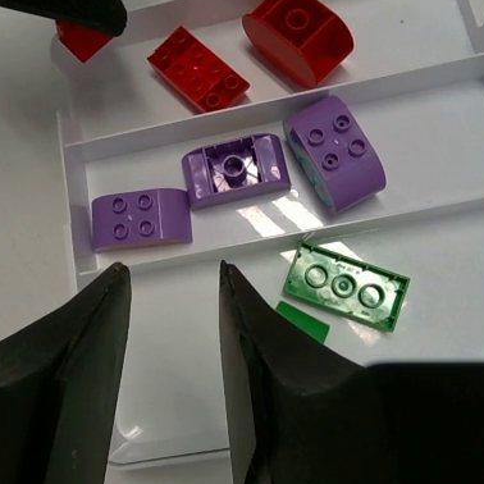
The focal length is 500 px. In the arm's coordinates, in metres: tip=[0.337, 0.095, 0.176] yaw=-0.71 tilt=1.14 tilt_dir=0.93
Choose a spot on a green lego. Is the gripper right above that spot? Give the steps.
Green lego: pixel (361, 292)
Where the gripper would land: (221, 311)
Error right in the image ≈ 0.080 m
Error up in the image ≈ 0.010 m
Image right, in the arm's axes = (cos(yaw), sin(yaw)) = (cos(-0.71), sin(-0.71)) = (0.758, -0.652)
Image up, in the arm's axes = (-sin(yaw), cos(yaw)) = (0.652, 0.758)
Move = error right * image right + error up * image up = 0.080 * (0.758, -0.652) + 0.010 * (0.652, 0.758) = (0.067, -0.045) m
Target = tip + move = (0.337, 0.095) + (0.067, -0.045) = (0.404, 0.050) m
Distance to move = sqrt(0.067^2 + (-0.045)^2) = 0.081 m
Lined up (within 0.02 m)? 0.081 >= 0.02, so no
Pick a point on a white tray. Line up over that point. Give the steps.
White tray: pixel (474, 218)
Where the gripper would land: (221, 311)
Error right in the image ≈ 0.149 m
Error up in the image ≈ 0.054 m
Image right, in the arm's axes = (cos(yaw), sin(yaw)) = (cos(-0.71), sin(-0.71)) = (0.758, -0.652)
Image up, in the arm's axes = (-sin(yaw), cos(yaw)) = (0.652, 0.758)
Move = error right * image right + error up * image up = 0.149 * (0.758, -0.652) + 0.054 * (0.652, 0.758) = (0.148, -0.056) m
Target = tip + move = (0.337, 0.095) + (0.148, -0.056) = (0.485, 0.039) m
Distance to move = sqrt(0.148^2 + (-0.056)^2) = 0.158 m
Already lined up (within 0.02 m)? 0.158 >= 0.02, so no
